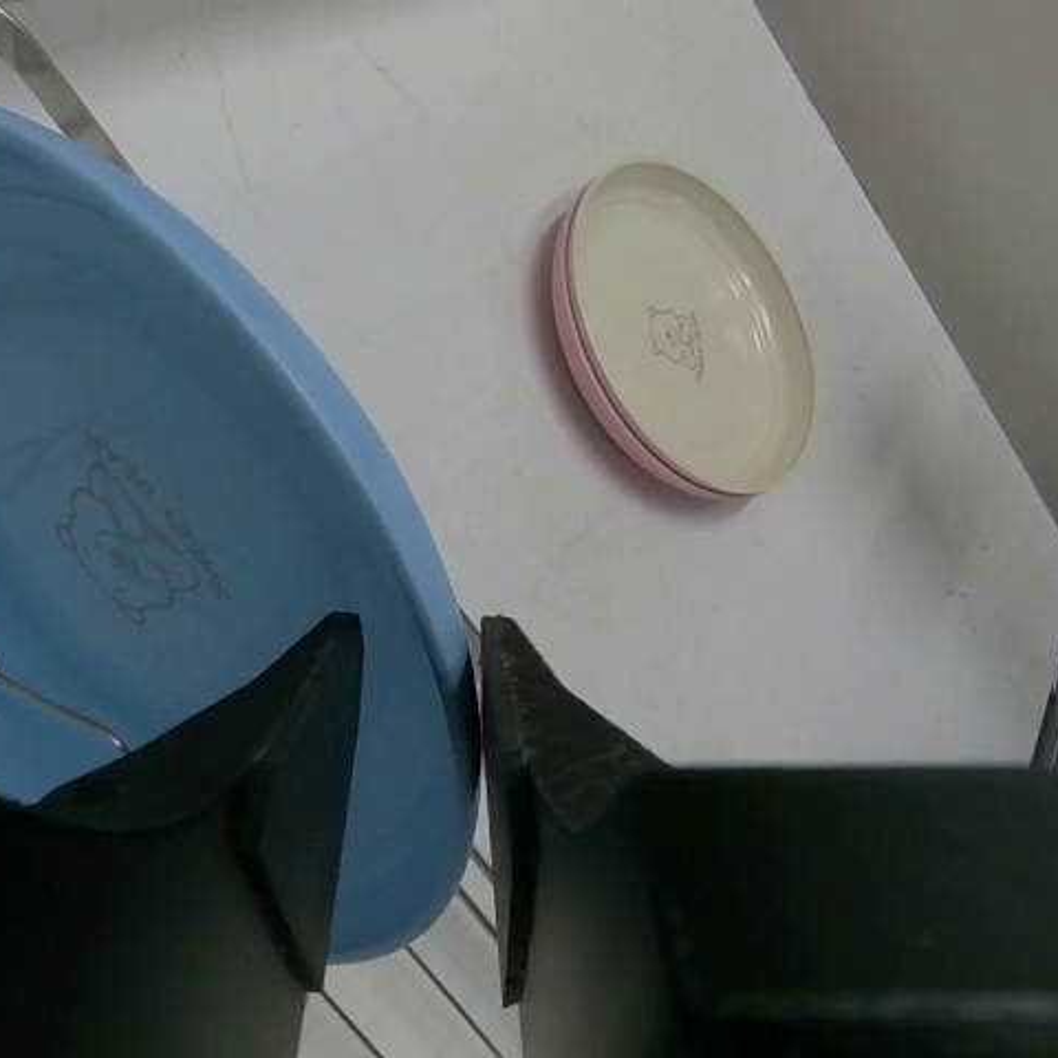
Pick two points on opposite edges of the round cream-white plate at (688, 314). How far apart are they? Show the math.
True size ≈ 20.2 cm
Opposite edges: (613, 171), (771, 486)
Apparent size = sqrt((771 - 613)^2 + (486 - 171)^2) = 352 px
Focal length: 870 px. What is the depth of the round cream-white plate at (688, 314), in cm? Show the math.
Depth = focal length * true size / apparent size = 870 * 20.2 / 352 = 49.9 cm
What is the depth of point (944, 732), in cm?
58.2
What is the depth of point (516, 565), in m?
0.400
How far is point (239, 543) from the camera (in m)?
0.171
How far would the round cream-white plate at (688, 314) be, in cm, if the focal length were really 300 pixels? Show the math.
Depth = focal length * true size / apparent size = 300 * 20.2 / 352 = 17.2 cm
